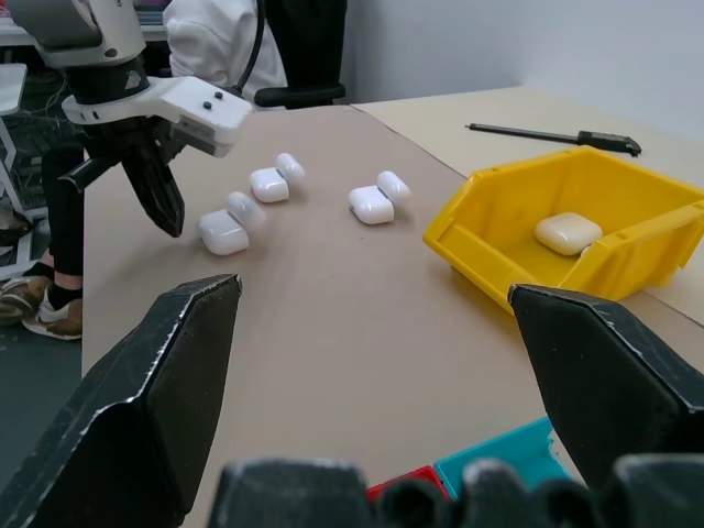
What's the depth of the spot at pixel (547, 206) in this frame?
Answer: 38.7 cm
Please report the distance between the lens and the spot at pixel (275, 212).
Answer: 42.4 cm
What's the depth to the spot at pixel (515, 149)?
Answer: 55.7 cm
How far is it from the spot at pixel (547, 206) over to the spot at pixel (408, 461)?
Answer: 27.2 cm
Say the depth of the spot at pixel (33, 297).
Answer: 124.2 cm
